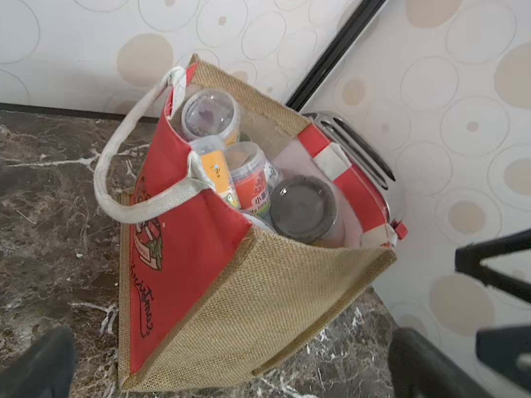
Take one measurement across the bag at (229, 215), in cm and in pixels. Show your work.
Actual span ≈ 32.7 cm
Endpoints: (119, 323), (318, 130)
Apparent span = √((318 − 119)² + (323 − 130)²) = 277 px
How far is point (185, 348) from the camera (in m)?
0.290
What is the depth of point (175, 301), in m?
0.300
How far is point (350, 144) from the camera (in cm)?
56.3
